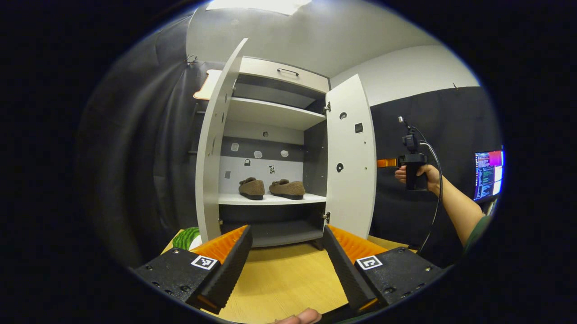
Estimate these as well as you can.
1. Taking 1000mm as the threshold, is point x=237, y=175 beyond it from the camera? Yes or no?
no
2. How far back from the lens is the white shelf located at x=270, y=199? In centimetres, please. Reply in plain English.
The white shelf located at x=270, y=199 has a depth from the camera of 55.6cm.
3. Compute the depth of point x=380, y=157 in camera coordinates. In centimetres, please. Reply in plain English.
Relative to the camera, point x=380, y=157 sits at a depth of 98.2cm.
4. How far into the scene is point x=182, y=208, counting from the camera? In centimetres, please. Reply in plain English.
Along the camera's viewing axis, point x=182, y=208 is 65.8cm out.
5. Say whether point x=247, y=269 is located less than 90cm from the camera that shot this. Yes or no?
yes
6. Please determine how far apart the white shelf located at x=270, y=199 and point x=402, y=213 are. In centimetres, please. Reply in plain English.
distance from the white shelf located at x=270, y=199 to point x=402, y=213 is roughly 123.5cm
